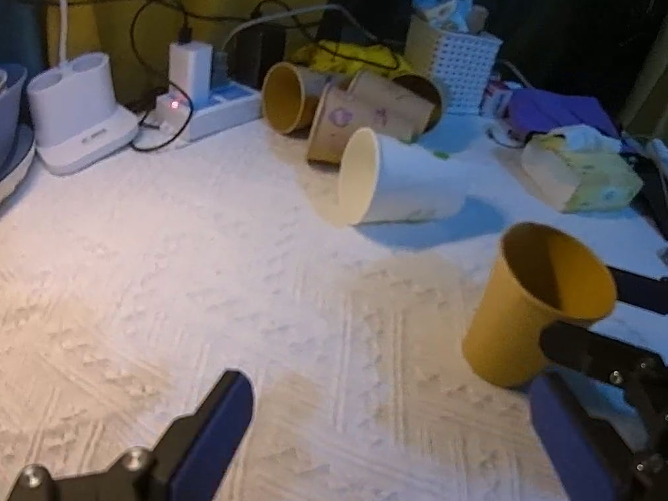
Looking from the camera, where would a wedge on the plain tan paper cup at 547,278 stop it from drifting sideways into the brown paper cup at 293,90, right or left?
[A] right
[B] left
[B] left

Along the image's horizontal, which way should someone push the plain tan paper cup at 547,278 to move it toward the white cup at 389,179, right or left?
[A] right
[B] left
[B] left

Which half of the picture would contain the part of the white basket at 459,60, right or left, after a flip that keeps the top and bottom edges where they are?
[A] left
[B] right
[A] left

